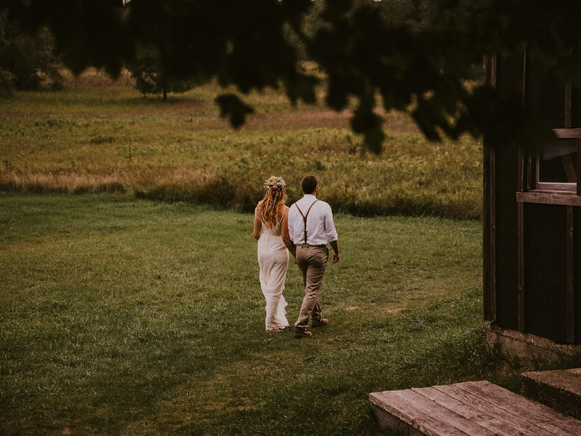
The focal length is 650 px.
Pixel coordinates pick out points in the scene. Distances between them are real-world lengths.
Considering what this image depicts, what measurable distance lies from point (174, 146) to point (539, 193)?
4077cm

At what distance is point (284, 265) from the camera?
359 inches

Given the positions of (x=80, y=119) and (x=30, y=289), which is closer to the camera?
(x=30, y=289)

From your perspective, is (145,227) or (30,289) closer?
(30,289)

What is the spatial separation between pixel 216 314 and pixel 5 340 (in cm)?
295

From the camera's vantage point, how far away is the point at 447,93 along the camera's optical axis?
227 centimetres

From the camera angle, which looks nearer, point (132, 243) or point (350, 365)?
point (350, 365)

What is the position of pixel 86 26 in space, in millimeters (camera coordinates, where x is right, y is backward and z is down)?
(-665, -2124, -623)

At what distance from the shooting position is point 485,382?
207 inches

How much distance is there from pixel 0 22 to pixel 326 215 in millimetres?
12607

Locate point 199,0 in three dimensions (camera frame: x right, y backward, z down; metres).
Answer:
(-0.30, -2.12, -0.71)

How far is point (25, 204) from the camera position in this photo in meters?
24.0

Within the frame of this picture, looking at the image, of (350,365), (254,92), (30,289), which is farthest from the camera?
(30,289)

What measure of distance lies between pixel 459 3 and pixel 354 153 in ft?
102

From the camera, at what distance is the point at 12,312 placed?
10189mm

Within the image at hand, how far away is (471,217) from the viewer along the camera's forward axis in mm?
18985

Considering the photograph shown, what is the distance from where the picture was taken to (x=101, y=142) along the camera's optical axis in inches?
1878

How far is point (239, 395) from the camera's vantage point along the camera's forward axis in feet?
21.6

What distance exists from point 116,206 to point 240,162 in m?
10.1

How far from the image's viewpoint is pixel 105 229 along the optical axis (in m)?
18.7

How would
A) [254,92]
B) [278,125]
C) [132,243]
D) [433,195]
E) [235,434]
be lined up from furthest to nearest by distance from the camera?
[278,125]
[433,195]
[132,243]
[235,434]
[254,92]

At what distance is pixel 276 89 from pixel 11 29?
1076 millimetres

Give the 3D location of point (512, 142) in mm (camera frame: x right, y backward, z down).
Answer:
(797, -2316, -270)
